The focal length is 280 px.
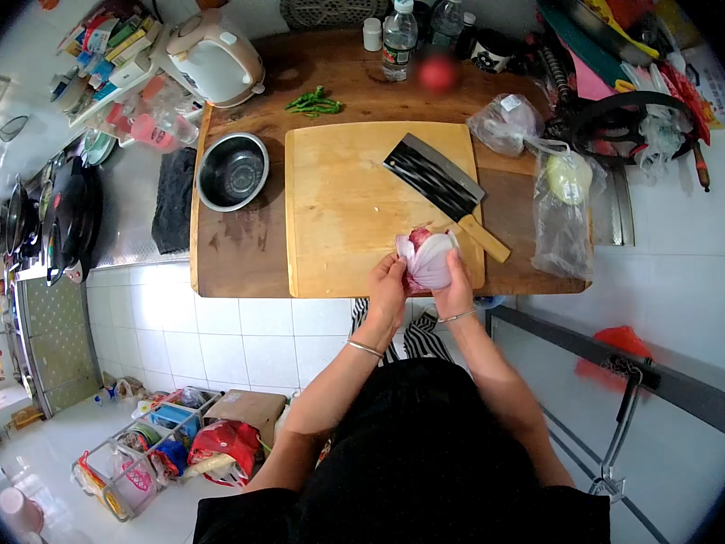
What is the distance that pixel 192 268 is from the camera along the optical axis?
0.54 m

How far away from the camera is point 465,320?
392 mm

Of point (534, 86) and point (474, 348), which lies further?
point (534, 86)

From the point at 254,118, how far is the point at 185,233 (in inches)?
12.53

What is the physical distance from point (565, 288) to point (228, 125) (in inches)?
34.77

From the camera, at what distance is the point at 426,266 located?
393 mm

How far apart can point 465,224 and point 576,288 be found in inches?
14.16

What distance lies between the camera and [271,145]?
533mm

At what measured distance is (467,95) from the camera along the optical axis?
1.737 ft

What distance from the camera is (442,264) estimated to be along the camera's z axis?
401mm

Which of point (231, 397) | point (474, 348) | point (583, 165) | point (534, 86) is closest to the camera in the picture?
point (474, 348)

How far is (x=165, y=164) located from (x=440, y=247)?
27.65 inches

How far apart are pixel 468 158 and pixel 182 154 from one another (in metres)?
0.67

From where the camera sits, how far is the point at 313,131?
492 mm

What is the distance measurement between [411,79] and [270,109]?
12.92 inches

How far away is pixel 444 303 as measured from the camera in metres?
0.42

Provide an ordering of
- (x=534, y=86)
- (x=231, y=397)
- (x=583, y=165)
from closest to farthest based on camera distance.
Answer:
1. (x=583, y=165)
2. (x=534, y=86)
3. (x=231, y=397)

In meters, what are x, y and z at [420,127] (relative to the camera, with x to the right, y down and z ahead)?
(0.117, -0.288, 0.496)

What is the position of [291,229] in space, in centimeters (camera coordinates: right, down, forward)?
(-13.3, -8.1, 51.1)

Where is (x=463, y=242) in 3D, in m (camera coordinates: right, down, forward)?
(0.193, -0.056, 0.505)

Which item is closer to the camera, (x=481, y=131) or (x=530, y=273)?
(x=481, y=131)

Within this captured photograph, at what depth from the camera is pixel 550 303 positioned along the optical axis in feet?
3.31
